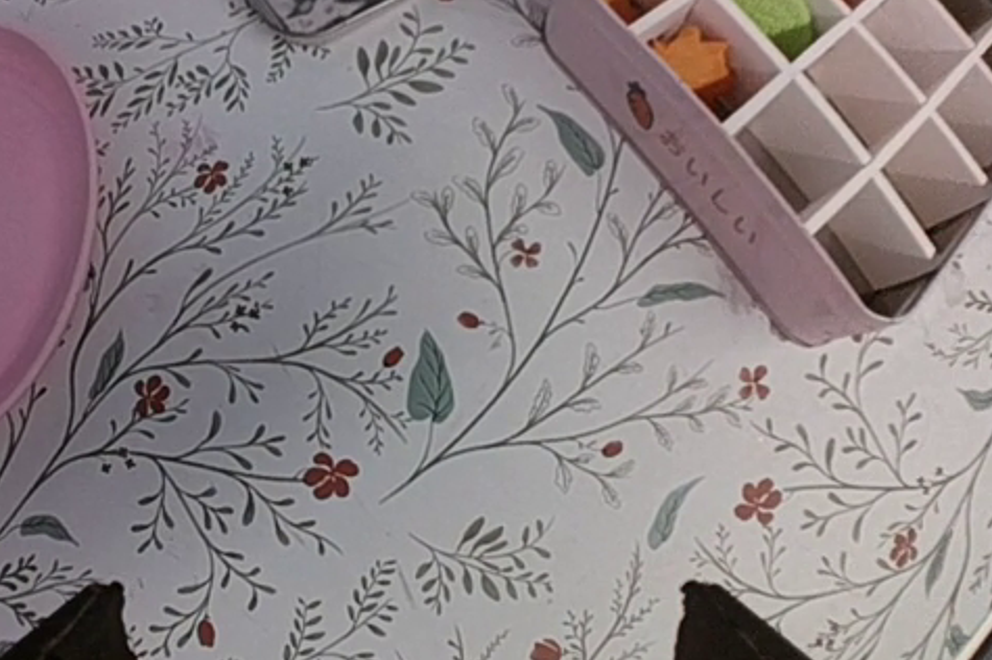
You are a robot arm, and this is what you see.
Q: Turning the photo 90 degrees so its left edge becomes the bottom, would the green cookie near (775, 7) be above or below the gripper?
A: above
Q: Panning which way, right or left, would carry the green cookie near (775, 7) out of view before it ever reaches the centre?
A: left
